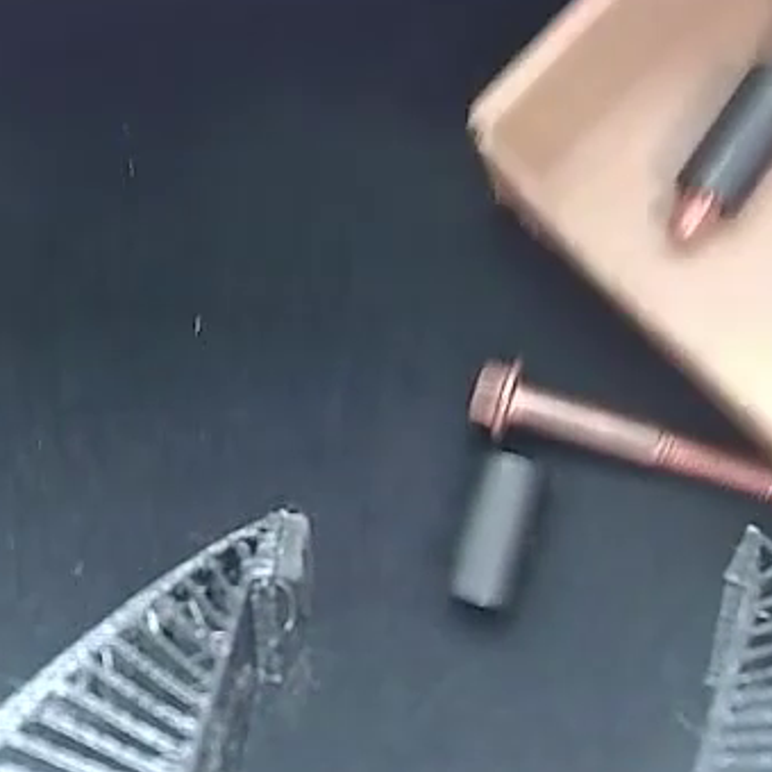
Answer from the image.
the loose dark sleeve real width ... 1.4 cm
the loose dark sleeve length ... 3.8 cm
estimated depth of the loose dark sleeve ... 24.5 cm
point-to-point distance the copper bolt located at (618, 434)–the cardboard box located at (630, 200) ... 6.0 cm
